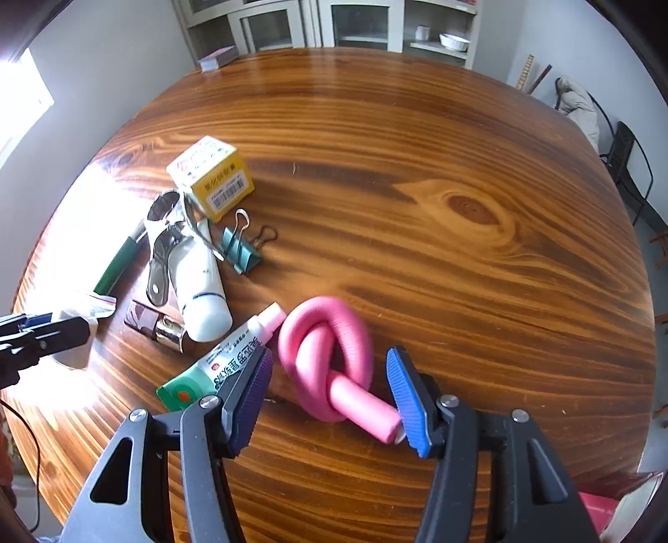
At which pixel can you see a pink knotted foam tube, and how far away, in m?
(326,346), 0.116 m

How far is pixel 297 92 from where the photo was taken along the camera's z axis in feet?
0.875

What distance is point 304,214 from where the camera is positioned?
0.581 ft

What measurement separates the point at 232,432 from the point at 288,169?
0.196 metres

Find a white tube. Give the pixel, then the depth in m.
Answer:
(201, 285), 0.135 m

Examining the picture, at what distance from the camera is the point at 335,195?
182 millimetres

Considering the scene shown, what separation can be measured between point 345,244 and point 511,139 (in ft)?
0.847

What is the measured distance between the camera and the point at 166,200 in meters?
0.169

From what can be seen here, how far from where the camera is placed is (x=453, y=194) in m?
0.176

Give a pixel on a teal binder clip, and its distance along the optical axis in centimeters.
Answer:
(242, 249), 15.4 centimeters

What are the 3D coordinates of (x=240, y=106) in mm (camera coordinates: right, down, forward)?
(-116, -241, 266)

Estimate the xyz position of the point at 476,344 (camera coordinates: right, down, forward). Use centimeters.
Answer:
(8.8, 3.4, 13.1)

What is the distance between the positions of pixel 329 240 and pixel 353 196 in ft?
0.142

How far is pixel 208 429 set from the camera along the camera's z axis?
6.1 cm

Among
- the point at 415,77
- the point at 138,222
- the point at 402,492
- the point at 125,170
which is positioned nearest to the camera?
the point at 402,492

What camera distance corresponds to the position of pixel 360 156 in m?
0.199

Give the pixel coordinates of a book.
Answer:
(217, 56)

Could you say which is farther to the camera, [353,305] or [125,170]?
[125,170]

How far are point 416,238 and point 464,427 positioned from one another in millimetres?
127

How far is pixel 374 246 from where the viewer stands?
16.2cm

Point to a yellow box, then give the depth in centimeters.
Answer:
(212,176), 15.2 centimeters

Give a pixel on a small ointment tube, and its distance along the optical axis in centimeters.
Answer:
[221,359], 12.6 centimeters

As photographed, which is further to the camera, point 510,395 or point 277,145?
point 277,145
